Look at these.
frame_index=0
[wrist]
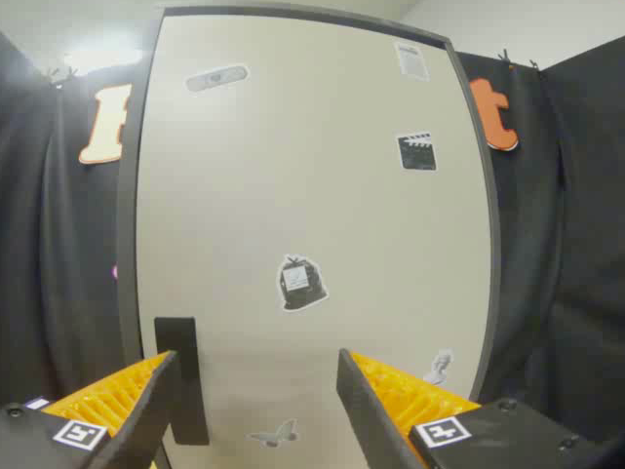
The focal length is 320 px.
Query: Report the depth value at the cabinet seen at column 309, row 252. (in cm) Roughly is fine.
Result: It's roughly 26 cm from the lens.
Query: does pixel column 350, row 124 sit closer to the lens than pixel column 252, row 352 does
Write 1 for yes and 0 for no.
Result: 0
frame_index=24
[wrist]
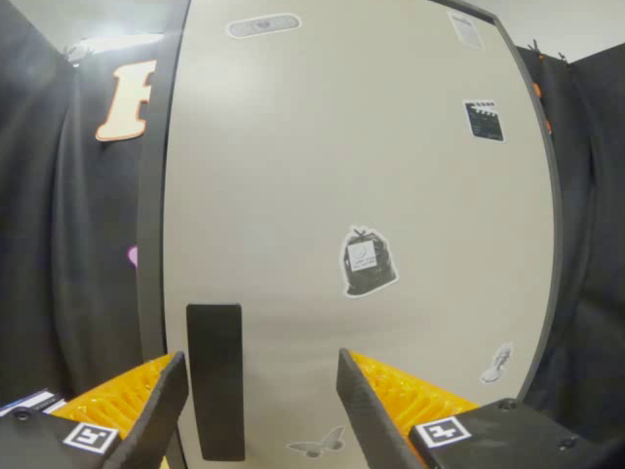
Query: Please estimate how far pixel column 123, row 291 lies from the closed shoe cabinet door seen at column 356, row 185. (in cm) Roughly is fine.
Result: Estimated: 78 cm.
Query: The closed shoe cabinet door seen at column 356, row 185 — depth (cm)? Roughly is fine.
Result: Depth: 21 cm.
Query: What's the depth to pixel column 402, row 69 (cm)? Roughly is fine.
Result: About 23 cm from the camera.
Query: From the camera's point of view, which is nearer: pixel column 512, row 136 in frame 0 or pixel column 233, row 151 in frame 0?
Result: Pixel column 233, row 151 in frame 0 is closer.
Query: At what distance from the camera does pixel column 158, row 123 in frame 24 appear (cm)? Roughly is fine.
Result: I'd say 18 cm.
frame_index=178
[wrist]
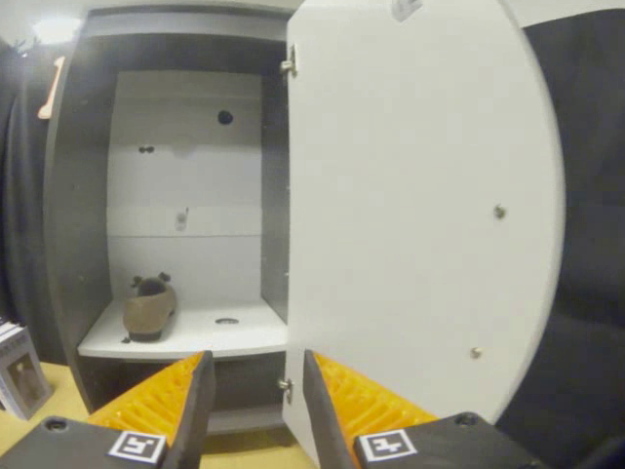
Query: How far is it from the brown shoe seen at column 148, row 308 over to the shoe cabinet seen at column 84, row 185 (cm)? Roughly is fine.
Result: About 27 cm apart.
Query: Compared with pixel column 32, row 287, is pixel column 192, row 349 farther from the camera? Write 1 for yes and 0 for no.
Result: 0
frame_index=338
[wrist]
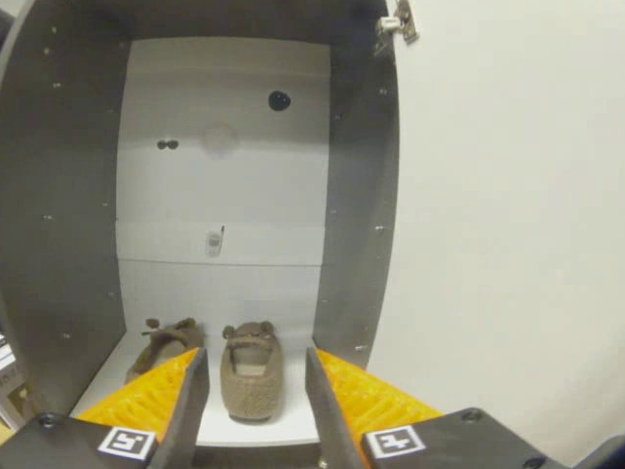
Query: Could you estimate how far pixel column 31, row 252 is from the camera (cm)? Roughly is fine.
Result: It's 22 cm away.
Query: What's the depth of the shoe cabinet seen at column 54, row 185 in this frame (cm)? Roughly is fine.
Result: 26 cm.
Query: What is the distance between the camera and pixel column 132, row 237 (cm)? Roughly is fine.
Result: 46 cm or so.
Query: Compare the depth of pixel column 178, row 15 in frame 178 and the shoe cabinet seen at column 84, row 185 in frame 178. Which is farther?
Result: The shoe cabinet seen at column 84, row 185 in frame 178, I'd say.
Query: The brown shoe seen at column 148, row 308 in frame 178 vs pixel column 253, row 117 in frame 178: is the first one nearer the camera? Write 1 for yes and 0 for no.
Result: 1
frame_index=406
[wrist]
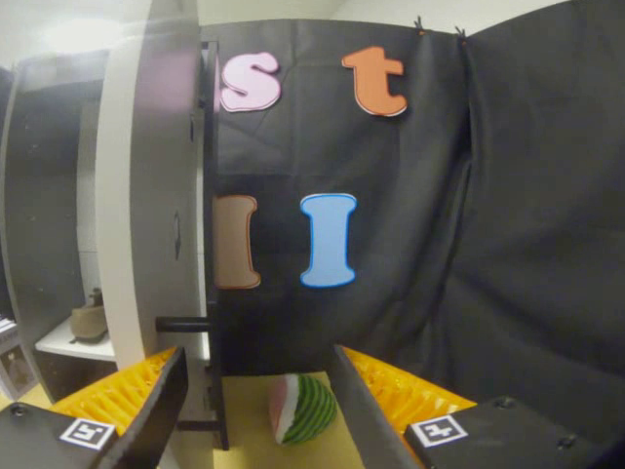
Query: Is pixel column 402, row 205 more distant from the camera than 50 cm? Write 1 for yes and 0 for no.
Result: 1
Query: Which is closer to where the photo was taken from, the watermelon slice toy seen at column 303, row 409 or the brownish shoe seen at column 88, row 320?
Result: The brownish shoe is nearer.
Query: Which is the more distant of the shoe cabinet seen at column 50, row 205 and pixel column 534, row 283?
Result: Probably pixel column 534, row 283.
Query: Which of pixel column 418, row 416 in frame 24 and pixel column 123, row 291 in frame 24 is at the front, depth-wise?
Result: Should be pixel column 418, row 416 in frame 24.
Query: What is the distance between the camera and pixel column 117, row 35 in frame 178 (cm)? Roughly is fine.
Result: It's 34 cm away.
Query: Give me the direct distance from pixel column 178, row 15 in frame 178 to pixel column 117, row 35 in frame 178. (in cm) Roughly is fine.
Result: I'd say 11 cm.
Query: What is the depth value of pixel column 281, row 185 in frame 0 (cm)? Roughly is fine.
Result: 26 cm, roughly.
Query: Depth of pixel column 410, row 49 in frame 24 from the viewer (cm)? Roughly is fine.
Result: I'd estimate 24 cm.
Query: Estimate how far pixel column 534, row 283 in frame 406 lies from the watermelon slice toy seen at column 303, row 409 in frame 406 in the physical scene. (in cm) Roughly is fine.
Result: That's roughly 66 cm.
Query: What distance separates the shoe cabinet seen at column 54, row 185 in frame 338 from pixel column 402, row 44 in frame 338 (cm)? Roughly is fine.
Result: Best guess: 38 cm.
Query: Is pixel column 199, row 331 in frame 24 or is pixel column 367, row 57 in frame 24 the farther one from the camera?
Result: The more distant is pixel column 367, row 57 in frame 24.
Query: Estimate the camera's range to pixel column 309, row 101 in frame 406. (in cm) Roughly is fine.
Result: I'd estimate 86 cm.
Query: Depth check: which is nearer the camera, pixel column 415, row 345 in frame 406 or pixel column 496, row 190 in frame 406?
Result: Should be pixel column 496, row 190 in frame 406.
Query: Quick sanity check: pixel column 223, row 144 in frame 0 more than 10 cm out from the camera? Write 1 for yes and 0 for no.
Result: 1
